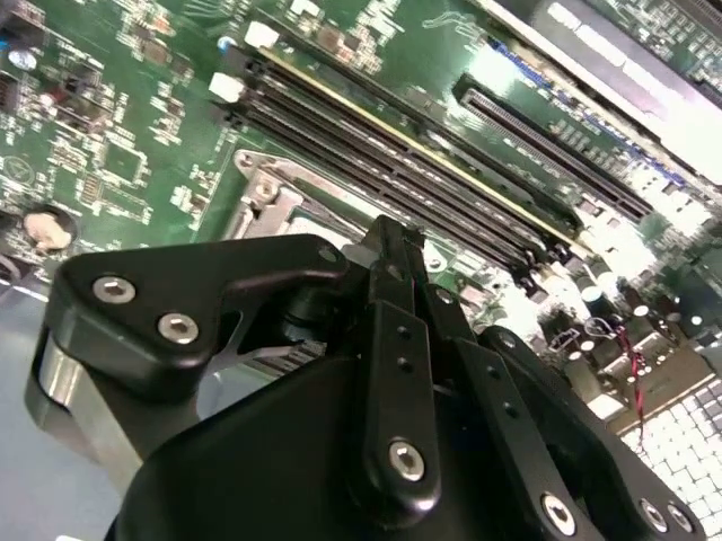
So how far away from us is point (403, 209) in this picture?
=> 18.7 cm.
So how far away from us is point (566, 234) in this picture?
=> 15.9 cm.
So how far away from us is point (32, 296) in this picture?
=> 22.3 cm.
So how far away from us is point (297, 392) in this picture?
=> 7.6 cm.
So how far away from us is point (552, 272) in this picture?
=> 18.5 cm.
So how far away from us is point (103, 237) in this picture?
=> 21.0 cm.
